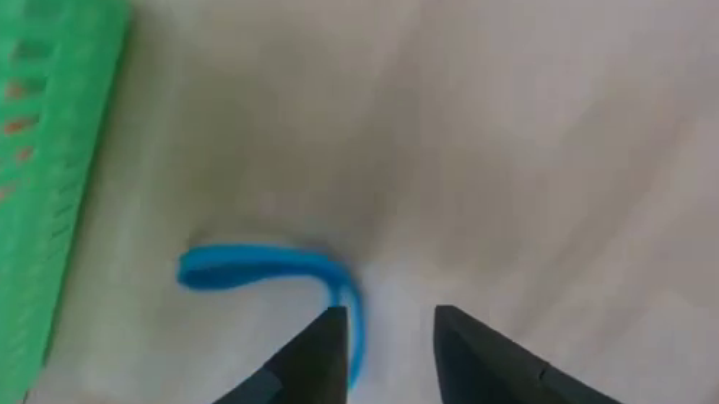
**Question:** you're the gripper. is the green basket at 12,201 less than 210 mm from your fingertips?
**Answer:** Yes.

